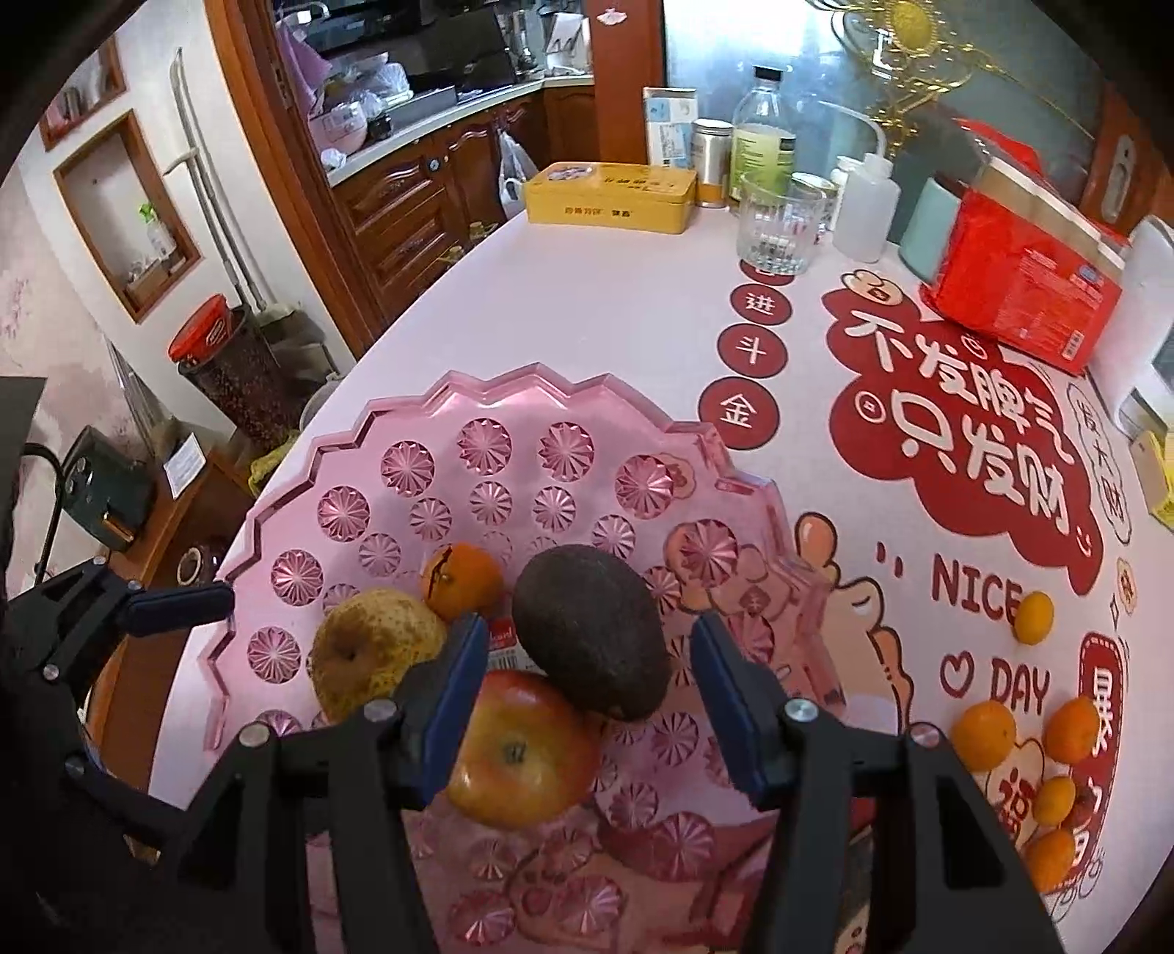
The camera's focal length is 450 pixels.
After turning the image a quarter turn counterclockwise, would the avocado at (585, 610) sit above or below the brown fruit at (373, 637)?
Answer: Above.
If we cropped this photo down to only its right half, would the brown fruit at (373, 637) still be in it?
Answer: No.
